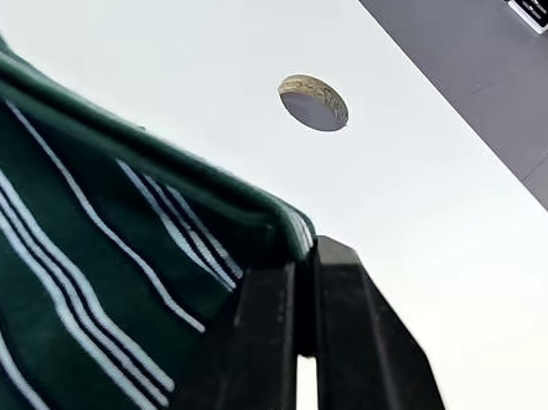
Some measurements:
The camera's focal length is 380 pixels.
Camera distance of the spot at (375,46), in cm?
34.0cm

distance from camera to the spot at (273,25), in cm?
31.1cm

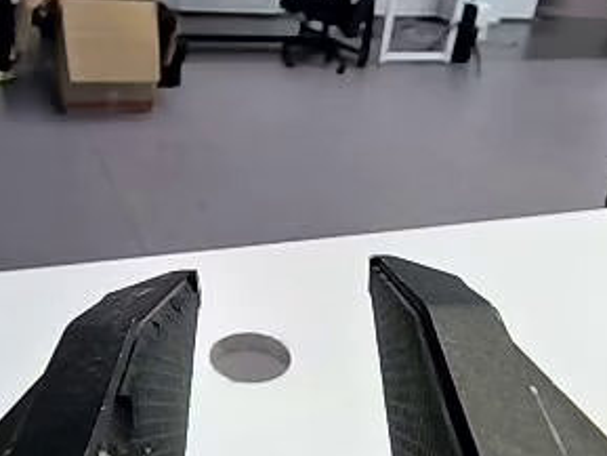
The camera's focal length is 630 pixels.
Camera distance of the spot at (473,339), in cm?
7.1cm

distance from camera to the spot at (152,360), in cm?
7.4cm

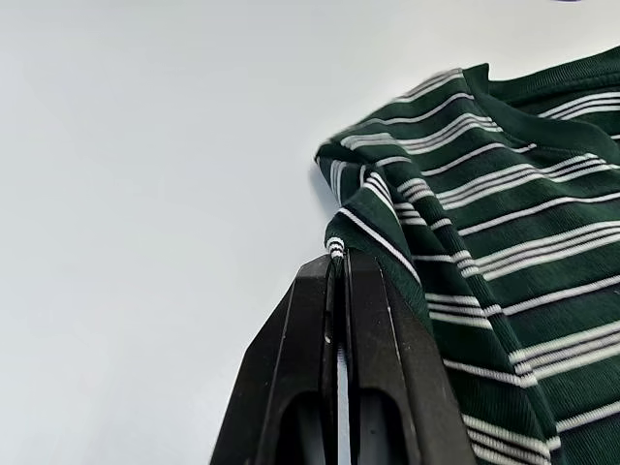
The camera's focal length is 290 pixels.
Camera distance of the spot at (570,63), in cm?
16.7cm

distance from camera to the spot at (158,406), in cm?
12.7cm

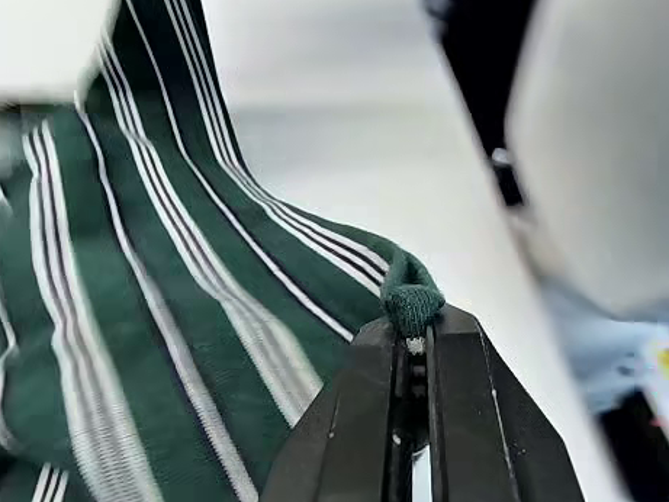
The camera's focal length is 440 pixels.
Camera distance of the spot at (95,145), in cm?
23.4cm

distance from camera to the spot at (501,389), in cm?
6.2cm

